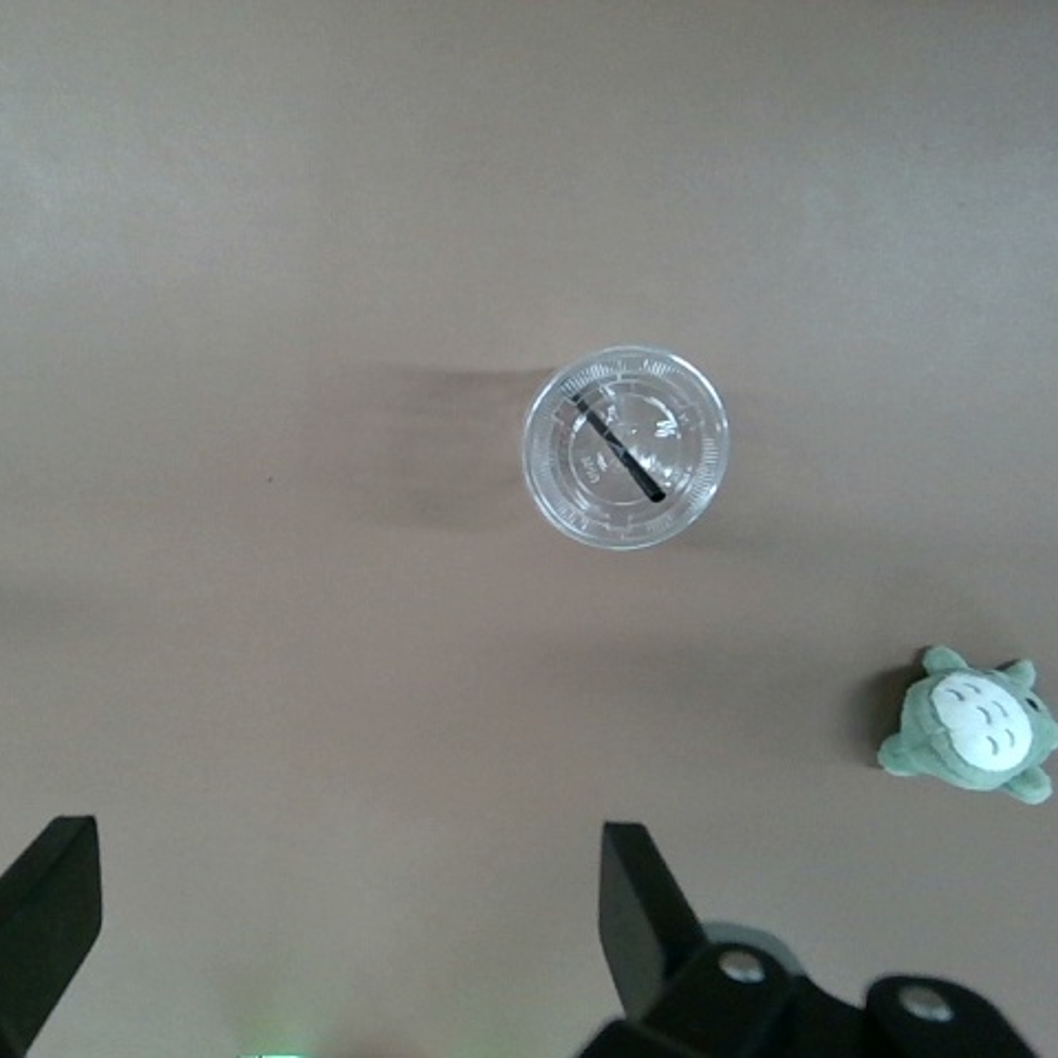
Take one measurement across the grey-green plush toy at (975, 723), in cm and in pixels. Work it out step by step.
Real size ≈ 7.9 cm
Endpoints: (962, 788), (987, 670)
Size in the image = √((987 - 962)² + (788 - 670)²) = 121 px
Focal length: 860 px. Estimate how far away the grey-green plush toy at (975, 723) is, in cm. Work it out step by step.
Depth = focal length · real size / size in the image = 860 · 7.9 / 121 = 56.1 cm
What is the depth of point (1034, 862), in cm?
62.1
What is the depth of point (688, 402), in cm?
40.9
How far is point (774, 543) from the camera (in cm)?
56.4
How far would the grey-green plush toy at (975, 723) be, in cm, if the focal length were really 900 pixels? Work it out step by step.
Depth = focal length · real size / size in the image = 900 · 7.9 / 121 = 58.8 cm
